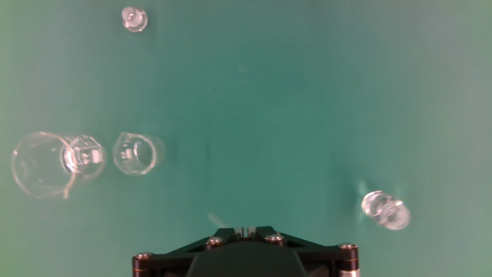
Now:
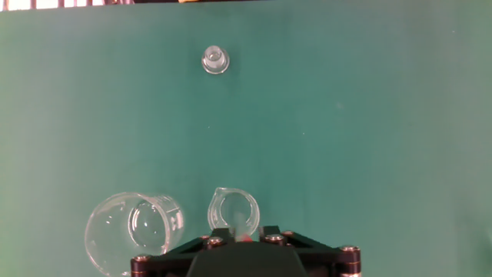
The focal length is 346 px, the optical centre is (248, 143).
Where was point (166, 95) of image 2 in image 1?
[91, 52]
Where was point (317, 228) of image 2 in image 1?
[226, 166]
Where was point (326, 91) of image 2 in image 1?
[234, 47]
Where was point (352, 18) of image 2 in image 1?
out of view
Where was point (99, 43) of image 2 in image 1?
[28, 5]
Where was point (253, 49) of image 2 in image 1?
[168, 8]
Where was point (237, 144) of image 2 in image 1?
[156, 95]
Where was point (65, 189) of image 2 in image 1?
[8, 138]
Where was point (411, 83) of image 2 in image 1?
[309, 39]
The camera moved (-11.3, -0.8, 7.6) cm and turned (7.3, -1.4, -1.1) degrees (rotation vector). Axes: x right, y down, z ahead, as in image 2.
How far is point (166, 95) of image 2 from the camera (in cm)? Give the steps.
Match in image 1: (91, 52)
Lens distortion: small
Corrected for the turn = (91, 52) rotated by (-7.3, 1.4, 1.1) degrees = (106, 96)
Disparity in x = 106 - 166 = -60 px
Pixels from centre = 106 - 248 = -142 px
Depth = (focal length × move right - pixels from centre × move ahead) / disparity = (346 × (-11.3) - (-142) × 7.6) / (-60) = (-3909.8 - (-1079.2)) / (-60) = -2830.6 / (-60) = 47.2 cm
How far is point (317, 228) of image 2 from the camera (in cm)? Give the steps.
Match in image 1: (226, 166)
Lens distortion: small
Corrected for the turn = (226, 166) rotated by (-7.3, 1.4, 1.1) degrees = (233, 210)
Disparity in x = 233 - 317 = -84 px
Pixels from centre = 233 - 248 = -15 px
Depth = (focal length × move right - pixels from centre × move ahead) / disparity = (346 × (-11.3) - (-15) × 7.6) / (-84) = (-3909.8 - (-114)) / (-84) = -3795.8 / (-84) = 45.2 cm
